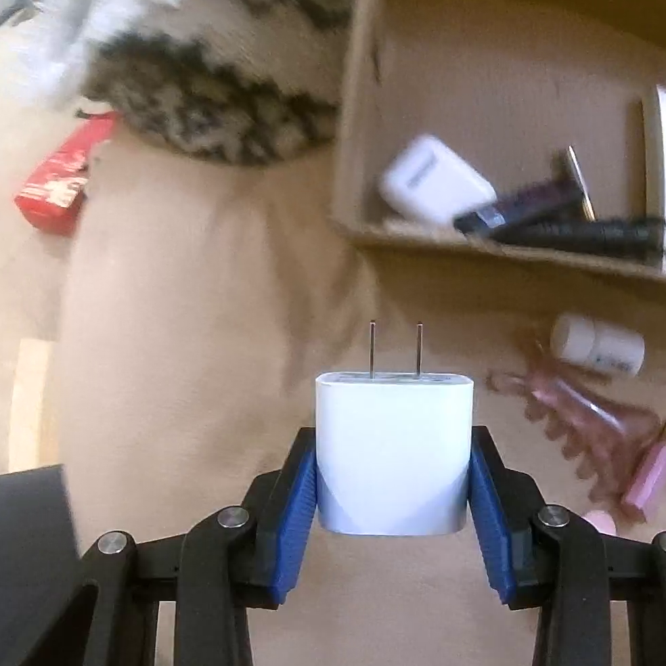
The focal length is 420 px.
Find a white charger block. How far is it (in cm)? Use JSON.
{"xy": [394, 434], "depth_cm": 9.9}
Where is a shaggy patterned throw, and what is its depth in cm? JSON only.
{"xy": [210, 30], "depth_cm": 16.1}
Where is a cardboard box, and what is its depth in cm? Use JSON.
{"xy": [522, 6], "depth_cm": 20.0}
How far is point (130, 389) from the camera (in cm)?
18.6
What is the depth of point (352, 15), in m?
0.174
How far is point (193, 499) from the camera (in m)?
0.174
